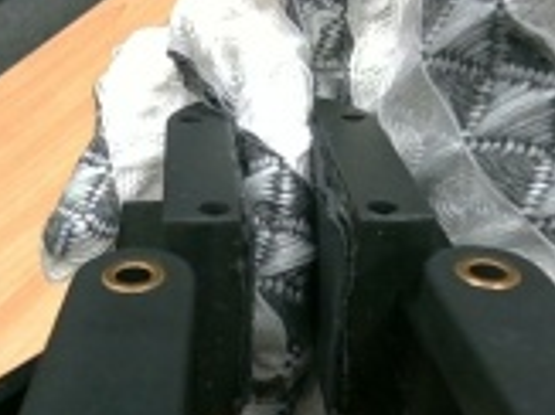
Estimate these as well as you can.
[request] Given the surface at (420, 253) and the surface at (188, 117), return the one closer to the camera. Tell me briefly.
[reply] The surface at (420, 253), by the look of it.
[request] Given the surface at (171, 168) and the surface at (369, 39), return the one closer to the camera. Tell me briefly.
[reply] The surface at (171, 168), by the look of it.
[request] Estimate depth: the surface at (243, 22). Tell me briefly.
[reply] Estimated at 10.5 cm.
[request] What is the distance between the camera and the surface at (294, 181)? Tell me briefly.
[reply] The surface at (294, 181) sits about 10.1 cm away.
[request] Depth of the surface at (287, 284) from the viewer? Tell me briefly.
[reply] I'd estimate 9.7 cm.
